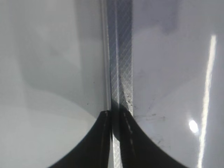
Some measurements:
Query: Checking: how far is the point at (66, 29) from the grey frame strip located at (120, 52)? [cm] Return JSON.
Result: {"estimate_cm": 3.4}
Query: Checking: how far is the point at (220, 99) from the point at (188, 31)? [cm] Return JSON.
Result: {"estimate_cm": 6.1}
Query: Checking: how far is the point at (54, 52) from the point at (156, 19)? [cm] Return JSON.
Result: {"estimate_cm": 6.4}
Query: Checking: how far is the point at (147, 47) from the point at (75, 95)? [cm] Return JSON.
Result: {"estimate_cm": 5.6}
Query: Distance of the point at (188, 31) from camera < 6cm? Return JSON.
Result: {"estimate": false}
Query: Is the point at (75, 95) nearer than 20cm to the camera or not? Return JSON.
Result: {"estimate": true}
